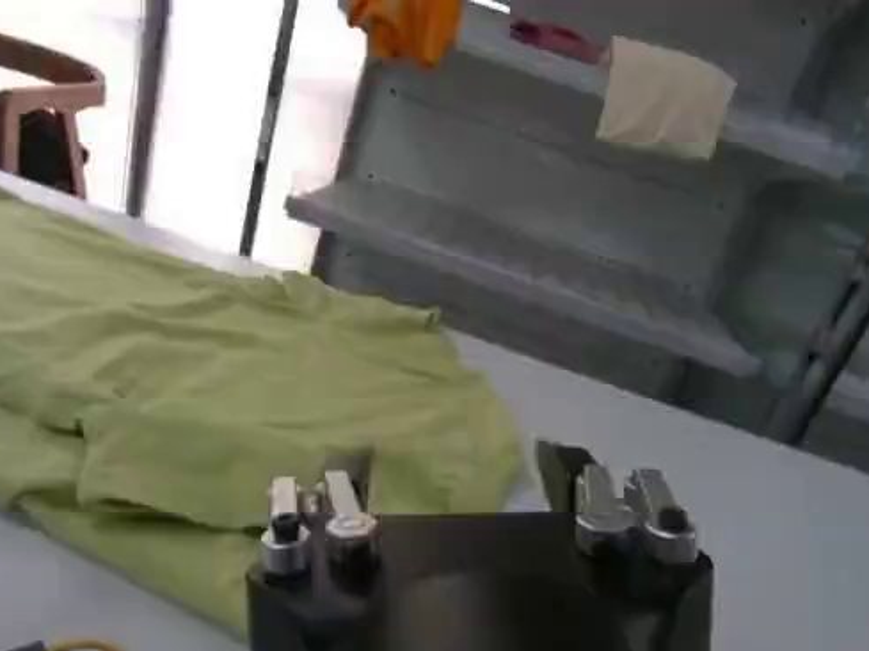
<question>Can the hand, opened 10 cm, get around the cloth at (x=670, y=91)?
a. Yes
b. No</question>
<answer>b</answer>
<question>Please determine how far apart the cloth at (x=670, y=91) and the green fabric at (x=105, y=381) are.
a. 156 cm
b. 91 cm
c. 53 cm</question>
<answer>b</answer>
